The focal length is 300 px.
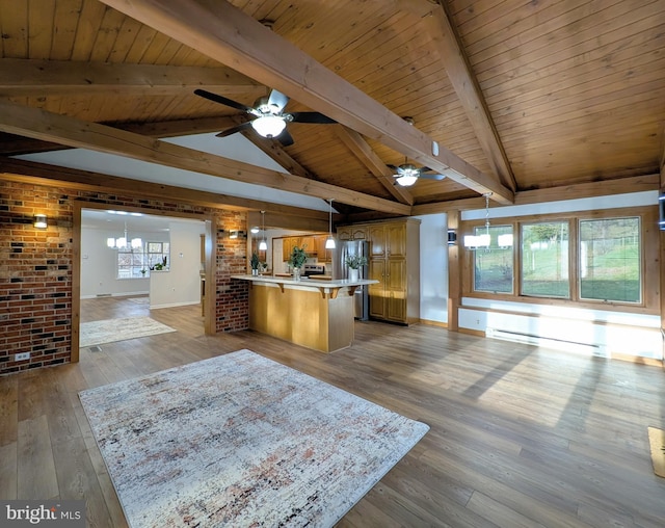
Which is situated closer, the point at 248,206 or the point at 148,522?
the point at 148,522

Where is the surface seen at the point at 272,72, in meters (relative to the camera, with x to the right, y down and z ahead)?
(-0.34, -1.11, 1.71)

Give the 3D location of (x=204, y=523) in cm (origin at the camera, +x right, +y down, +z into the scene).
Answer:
(-70, 141, 161)

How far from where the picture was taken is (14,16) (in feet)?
5.95

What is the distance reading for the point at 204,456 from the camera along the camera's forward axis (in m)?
2.18

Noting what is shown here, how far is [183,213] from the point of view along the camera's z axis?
17.6ft

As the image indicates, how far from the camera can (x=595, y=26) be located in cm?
276

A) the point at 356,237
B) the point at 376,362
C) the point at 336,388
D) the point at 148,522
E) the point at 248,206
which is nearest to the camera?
the point at 148,522

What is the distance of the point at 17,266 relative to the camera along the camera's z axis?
387cm

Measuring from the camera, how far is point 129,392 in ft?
10.6

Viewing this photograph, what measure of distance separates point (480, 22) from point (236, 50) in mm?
2756

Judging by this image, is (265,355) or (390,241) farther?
(390,241)

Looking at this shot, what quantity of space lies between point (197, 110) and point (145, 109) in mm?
748

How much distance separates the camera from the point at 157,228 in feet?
35.2

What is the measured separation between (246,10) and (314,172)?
13.7 ft

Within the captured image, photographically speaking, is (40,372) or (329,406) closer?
(329,406)

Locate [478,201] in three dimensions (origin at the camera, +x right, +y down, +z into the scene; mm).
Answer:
(2823, -1215, 5730)

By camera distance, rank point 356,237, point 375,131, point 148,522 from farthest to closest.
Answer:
point 356,237 > point 375,131 > point 148,522

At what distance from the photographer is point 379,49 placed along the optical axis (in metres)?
3.43

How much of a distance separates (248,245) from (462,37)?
15.9 ft

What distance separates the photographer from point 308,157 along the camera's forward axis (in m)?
6.26

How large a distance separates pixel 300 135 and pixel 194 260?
6.04 meters

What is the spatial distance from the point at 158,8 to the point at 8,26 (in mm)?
1522
